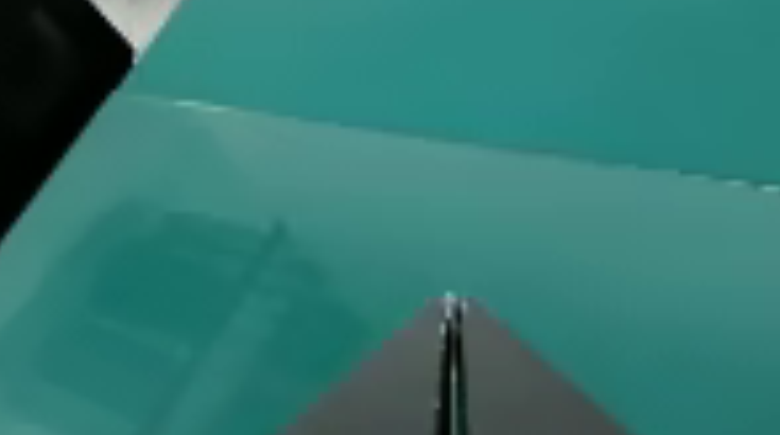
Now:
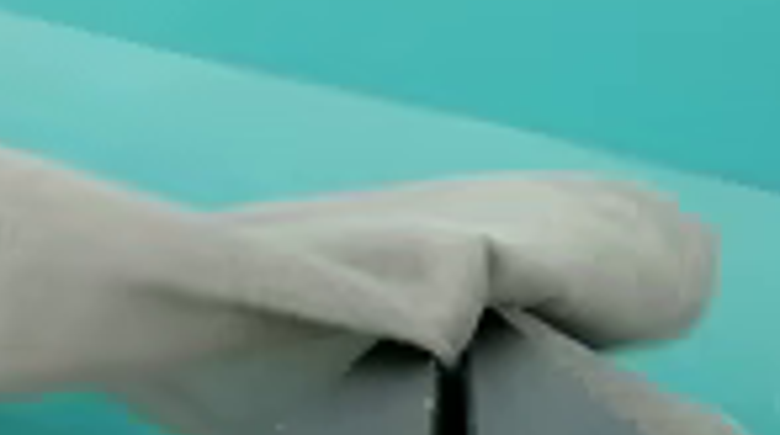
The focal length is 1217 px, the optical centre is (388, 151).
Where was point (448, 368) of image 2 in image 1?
on the gripper
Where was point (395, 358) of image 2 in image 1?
on the gripper
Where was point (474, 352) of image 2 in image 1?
on the gripper
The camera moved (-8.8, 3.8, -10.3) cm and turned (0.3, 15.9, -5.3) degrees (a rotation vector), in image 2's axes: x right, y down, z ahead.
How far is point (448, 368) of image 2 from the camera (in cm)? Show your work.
Match in image 1: it moves with the camera, so can't triangulate
Depth ≈ 14.7 cm
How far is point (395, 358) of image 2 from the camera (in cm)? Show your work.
Match in image 1: it moves with the camera, so can't triangulate
Depth ≈ 14.5 cm
